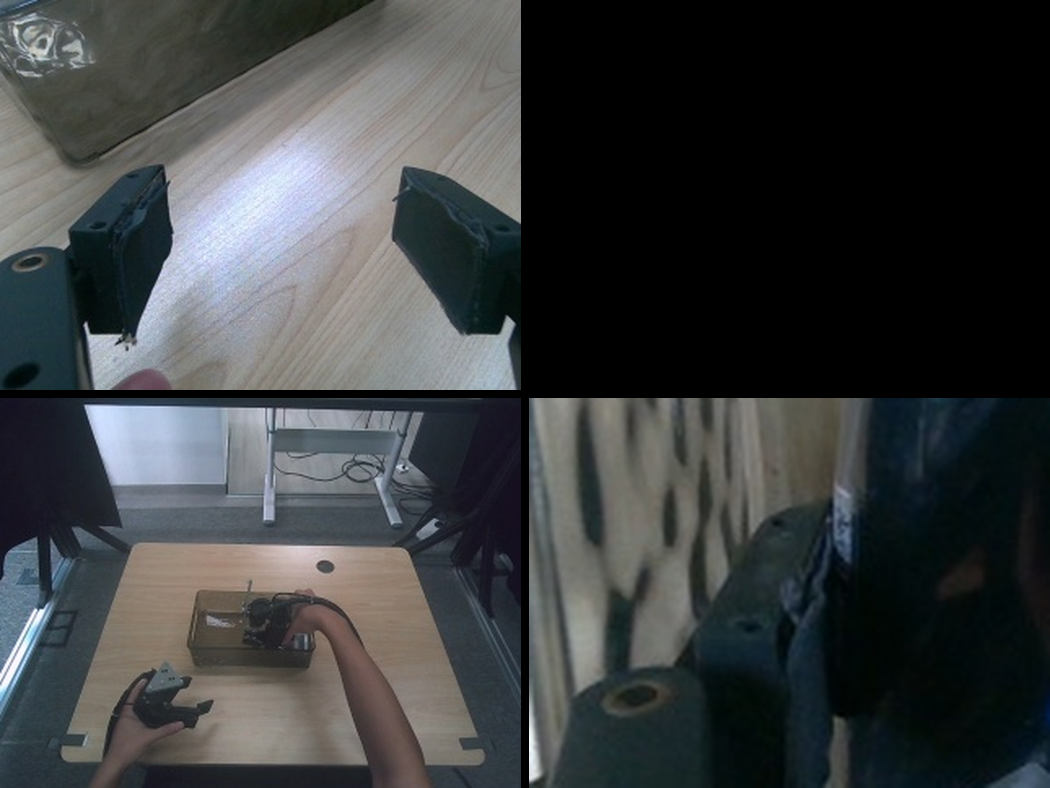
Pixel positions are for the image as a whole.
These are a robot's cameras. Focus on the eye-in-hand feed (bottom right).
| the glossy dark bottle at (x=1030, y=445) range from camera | 72 millimeters |
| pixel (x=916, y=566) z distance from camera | 79 millimeters |
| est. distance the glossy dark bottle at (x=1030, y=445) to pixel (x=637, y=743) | 44 millimeters |
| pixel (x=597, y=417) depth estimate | 140 millimeters |
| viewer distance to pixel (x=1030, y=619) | 76 millimeters |
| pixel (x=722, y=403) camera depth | 135 millimeters |
